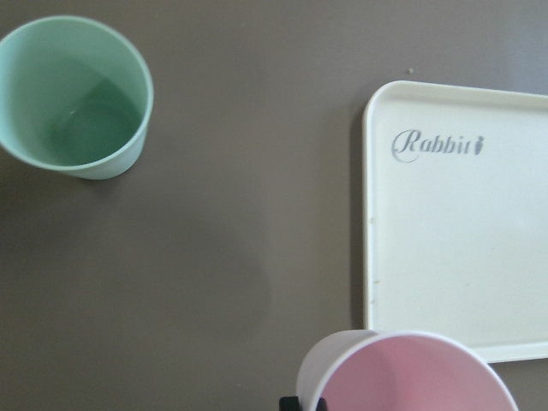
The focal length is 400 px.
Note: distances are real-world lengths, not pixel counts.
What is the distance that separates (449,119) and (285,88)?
0.14 m

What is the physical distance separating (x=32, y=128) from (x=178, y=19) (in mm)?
130

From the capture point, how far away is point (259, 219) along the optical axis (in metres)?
0.29

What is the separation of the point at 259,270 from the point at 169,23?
19.1 cm

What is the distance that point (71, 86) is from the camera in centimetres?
24.3

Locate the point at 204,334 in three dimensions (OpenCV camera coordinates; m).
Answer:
(-0.048, 0.087, 0.273)

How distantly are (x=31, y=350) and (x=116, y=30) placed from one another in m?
0.22

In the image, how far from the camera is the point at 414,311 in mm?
311

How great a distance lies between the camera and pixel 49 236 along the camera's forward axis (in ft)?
0.84

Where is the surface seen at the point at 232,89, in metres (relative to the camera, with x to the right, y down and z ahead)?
(-0.031, -0.088, 0.297)

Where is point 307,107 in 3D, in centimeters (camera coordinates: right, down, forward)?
(2.6, -7.8, 30.9)

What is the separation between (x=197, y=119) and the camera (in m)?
0.29

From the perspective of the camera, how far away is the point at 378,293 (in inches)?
12.04

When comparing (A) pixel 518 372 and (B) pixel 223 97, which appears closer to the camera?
(B) pixel 223 97

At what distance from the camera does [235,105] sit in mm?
296

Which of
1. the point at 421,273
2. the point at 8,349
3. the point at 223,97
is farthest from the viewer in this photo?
the point at 421,273

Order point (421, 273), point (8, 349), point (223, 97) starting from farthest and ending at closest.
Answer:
1. point (421, 273)
2. point (223, 97)
3. point (8, 349)

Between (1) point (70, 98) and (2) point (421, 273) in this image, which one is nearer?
(1) point (70, 98)

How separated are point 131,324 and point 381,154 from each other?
0.22m

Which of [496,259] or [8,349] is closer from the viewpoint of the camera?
[8,349]

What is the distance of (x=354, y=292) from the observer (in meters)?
0.30

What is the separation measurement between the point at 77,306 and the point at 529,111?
402 mm

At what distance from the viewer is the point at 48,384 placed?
0.813 feet
